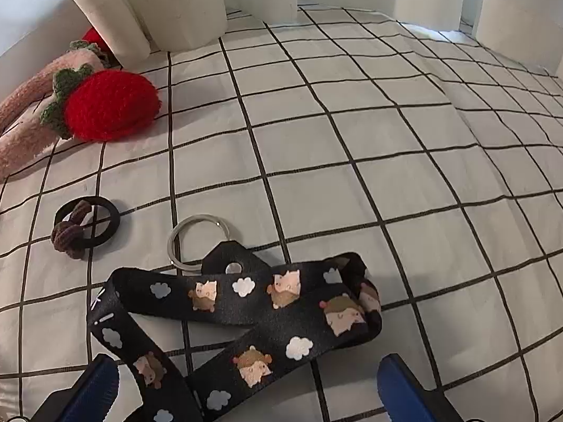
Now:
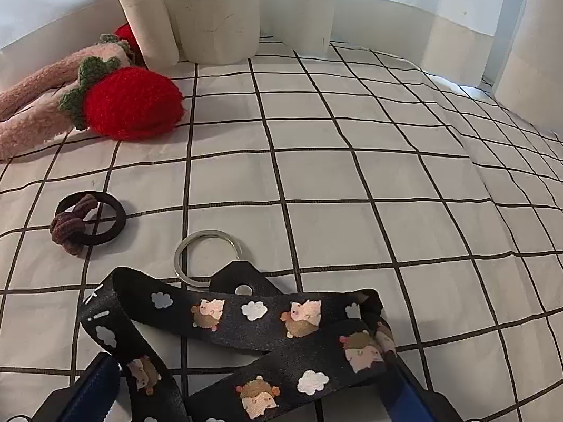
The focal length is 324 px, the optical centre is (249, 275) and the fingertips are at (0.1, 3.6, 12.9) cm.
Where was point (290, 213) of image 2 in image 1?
[272, 187]
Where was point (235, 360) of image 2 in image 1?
[231, 335]
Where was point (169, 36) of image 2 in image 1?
[136, 31]
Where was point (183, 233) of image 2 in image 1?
[173, 221]
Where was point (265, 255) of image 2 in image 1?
[251, 231]
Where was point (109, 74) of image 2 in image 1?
[83, 81]
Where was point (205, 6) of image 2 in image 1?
out of view
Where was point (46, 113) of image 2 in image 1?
[30, 130]
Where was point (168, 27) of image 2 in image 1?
[133, 22]
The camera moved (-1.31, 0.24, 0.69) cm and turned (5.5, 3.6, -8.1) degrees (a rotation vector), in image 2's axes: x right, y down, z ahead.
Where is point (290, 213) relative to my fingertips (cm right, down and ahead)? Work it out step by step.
Match in image 1: (272, 187)
Lens distortion: small
Without the rotation = (272, 187) rotated by (-5.5, -3.6, 8.1) degrees = (261, 222)
Shift in x = 261 - 290 = -29 px
Pixels from centre = 261 - 249 = 12 px
Depth = (focal length * move right - pixels from centre * move ahead) / shift = (324 * (-1.31) - 12 * 0.69) / (-29) = (-424.44 - 8.28) / (-29) = -432.72 / (-29) = 14.9 cm
Right of the camera = (x - centre x) * depth / focal length = (290 - 249) * 14.9 / 324 = 1.9 cm
Down from the camera = (y - centre y) * depth / focal length = (213 - 275) * 14.9 / 324 = -2.9 cm
Offset = (right, down, depth) - fingertips = (1.9, -2.9, 14.9) - (0.1, 3.6, 12.9) = (1.8, -6.5, 2.0) cm
Would the fingertips close on that exact spot? no
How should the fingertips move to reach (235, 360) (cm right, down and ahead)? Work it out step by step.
Match in image 1: (231, 335)
Lens distortion: small
Without the rotation = (231, 335) rotated by (-5.5, -3.6, 8.1) degrees = (199, 364)
Shift in x = 199 - 235 = -36 px
Pixels from centre = 199 - 249 = -50 px
Depth = (focal length * move right - pixels from centre * move ahead) / shift = (324 * (-1.31) - (-50) * 0.69) / (-36) = (-424.44 - (-34.5)) / (-36) = -389.94 / (-36) = 10.8 cm
Right of the camera = (x - centre x) * depth / focal length = (235 - 249) * 10.8 / 324 = -0.5 cm
Down from the camera = (y - centre y) * depth / focal length = (360 - 275) * 10.8 / 324 = 2.8 cm
Offset = (right, down, depth) - fingertips = (-0.5, 2.8, 10.8) - (0.1, 3.6, 12.9) = (-0.6, -0.8, -2.1) cm
Would the fingertips close on that exact spot? maybe
